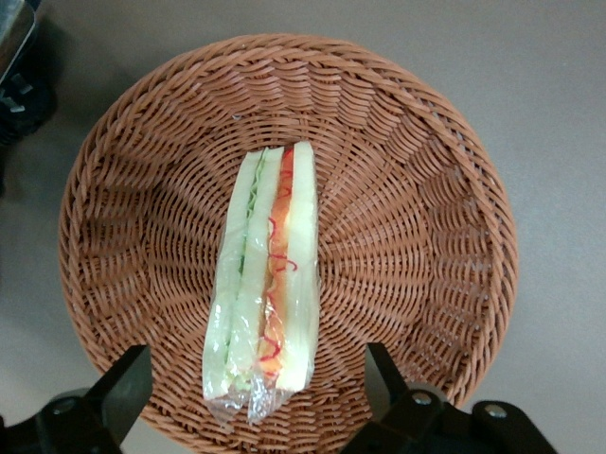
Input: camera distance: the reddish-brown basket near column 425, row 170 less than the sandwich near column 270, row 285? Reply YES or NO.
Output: NO
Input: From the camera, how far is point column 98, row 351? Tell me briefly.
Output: Looks like 25.3cm.
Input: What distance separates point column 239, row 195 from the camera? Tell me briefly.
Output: Somewhere near 21.6cm.
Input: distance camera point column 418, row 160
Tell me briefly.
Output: I'd say 23.2cm.
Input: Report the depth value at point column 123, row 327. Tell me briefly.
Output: That's 26.8cm.
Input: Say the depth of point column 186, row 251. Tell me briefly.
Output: Roughly 27.4cm from the viewpoint.
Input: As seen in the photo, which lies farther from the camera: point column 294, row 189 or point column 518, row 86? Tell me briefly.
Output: Farther: point column 518, row 86
